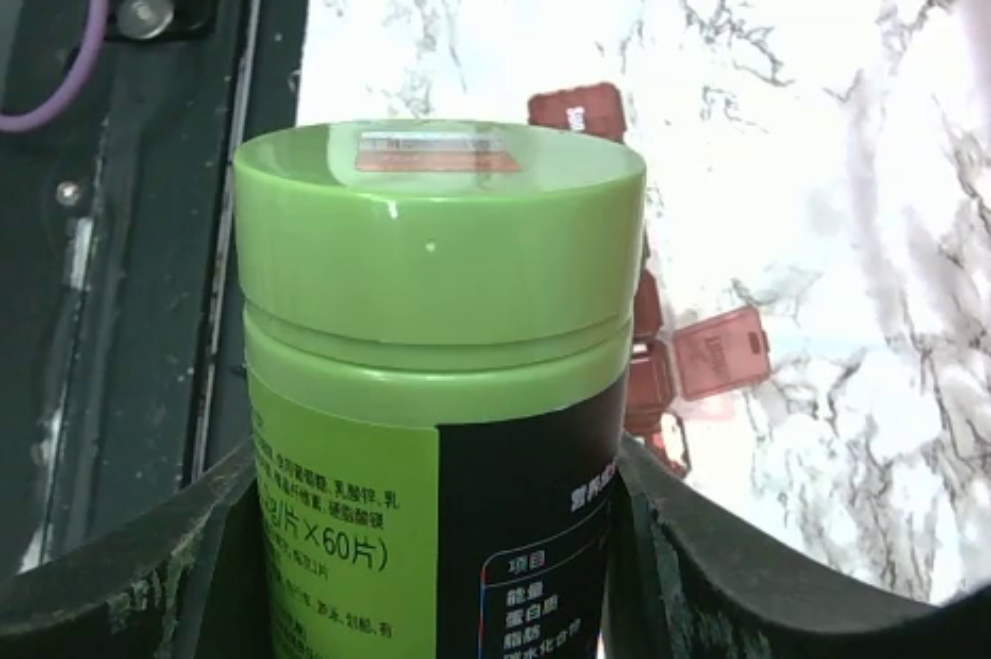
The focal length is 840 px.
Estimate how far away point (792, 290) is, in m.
0.343
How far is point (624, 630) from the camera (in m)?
0.112
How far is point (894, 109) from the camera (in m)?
0.356
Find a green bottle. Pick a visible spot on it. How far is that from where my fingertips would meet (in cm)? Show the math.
Where the fingertips would meet: at (443, 444), depth ≈ 14.9 cm
Green bottle: at (441, 271), depth ≈ 8.0 cm
Ahead = object depth − fingertip depth = 8.0 − 14.9 = -6.9 cm
Right of the fingertips ≈ 0.3 cm
Down from the fingertips ≈ -2.6 cm
Straight-line distance = √(ahead² + right² + down²) = √((-6.9)² + 0.3² + (-2.6)²) = 7.4 cm
